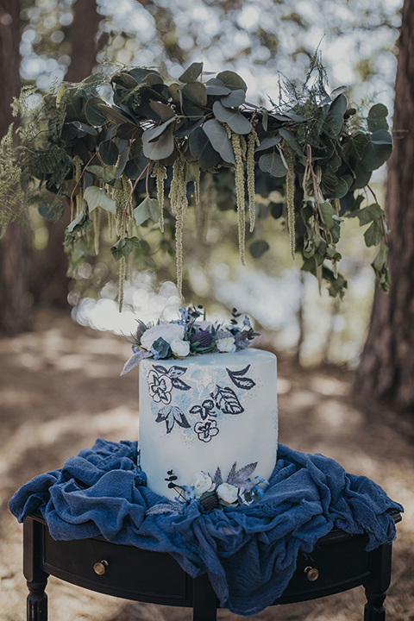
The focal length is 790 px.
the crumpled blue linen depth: 1058 mm.
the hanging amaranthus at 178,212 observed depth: 1155 mm.
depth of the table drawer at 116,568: 1097 mm.
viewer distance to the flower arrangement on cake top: 1233 mm.
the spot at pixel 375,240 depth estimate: 1250 mm.
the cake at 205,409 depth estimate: 1136 mm.
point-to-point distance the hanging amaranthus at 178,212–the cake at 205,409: 289 mm.
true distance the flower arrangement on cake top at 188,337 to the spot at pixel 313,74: 437 mm.
